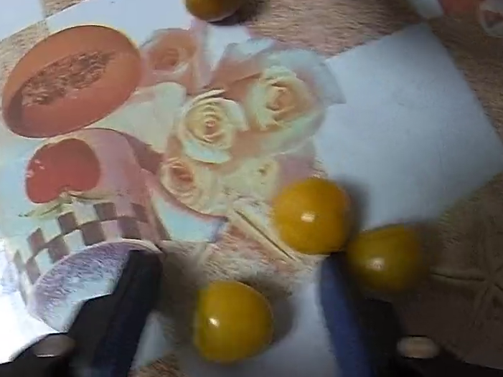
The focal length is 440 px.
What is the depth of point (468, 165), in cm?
13.7
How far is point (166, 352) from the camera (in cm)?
11.8
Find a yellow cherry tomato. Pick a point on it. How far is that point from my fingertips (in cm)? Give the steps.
Where the fingertips would meet: at (235, 263), depth ≈ 13.1 cm
Yellow cherry tomato: at (232, 320), depth ≈ 10.4 cm
Forward = object depth − fingertip depth = 10.4 − 13.1 = -2.7 cm
Right of the fingertips ≈ -0.1 cm
Down from the fingertips ≈ 0.8 cm
Straight-line distance = √(forward² + right² + down²) = √((-2.7)² + (-0.1)² + 0.8²) = 2.8 cm
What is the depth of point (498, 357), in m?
0.115
